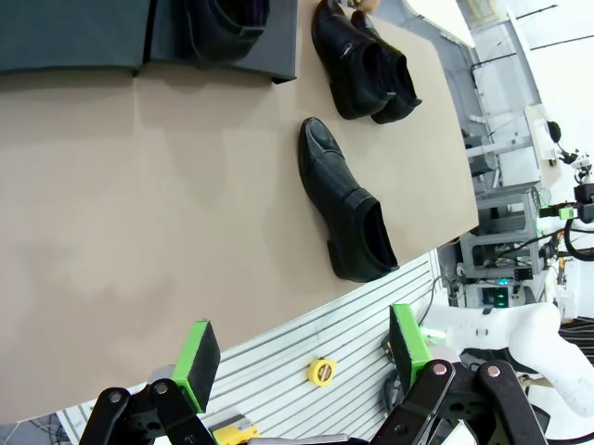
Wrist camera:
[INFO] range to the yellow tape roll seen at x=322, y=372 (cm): 67.3
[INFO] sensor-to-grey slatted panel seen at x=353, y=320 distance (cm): 76.6
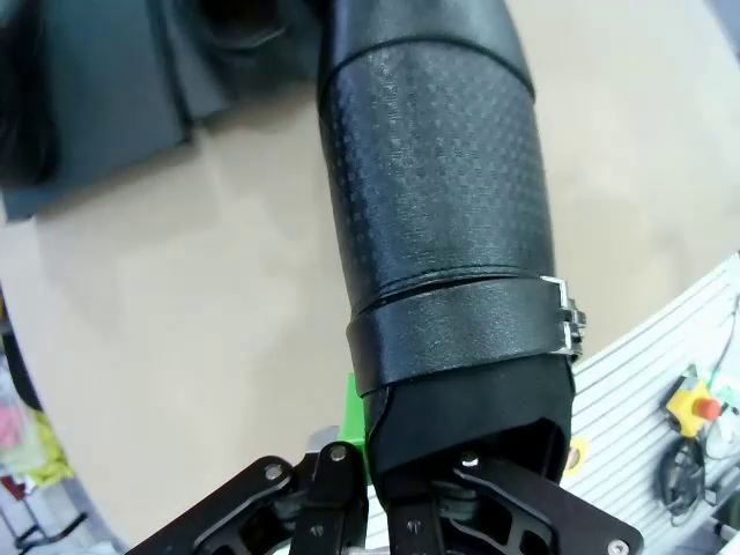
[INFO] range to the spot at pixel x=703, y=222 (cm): 46.1
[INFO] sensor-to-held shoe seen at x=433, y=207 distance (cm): 10.1
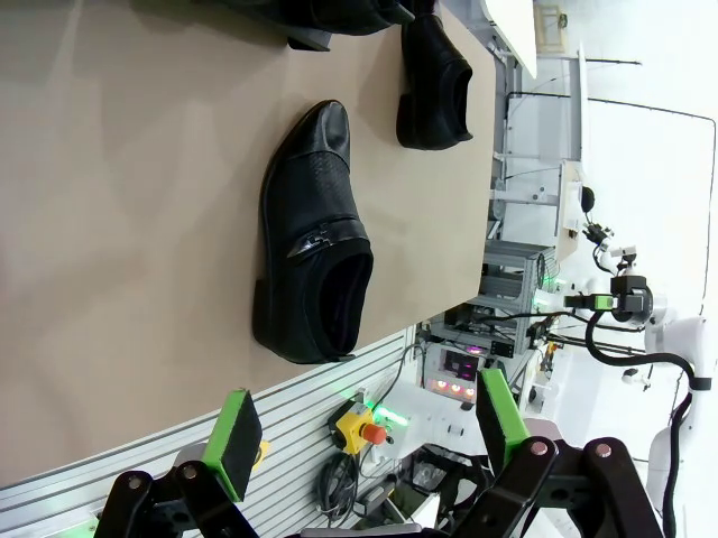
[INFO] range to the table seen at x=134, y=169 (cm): 27.4
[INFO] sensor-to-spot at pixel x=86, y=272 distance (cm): 25.6
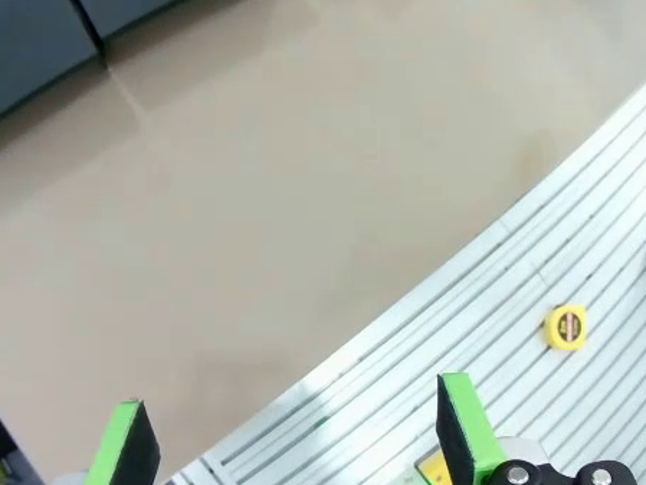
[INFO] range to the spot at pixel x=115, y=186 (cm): 48.3
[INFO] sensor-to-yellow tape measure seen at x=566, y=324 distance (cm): 64.3
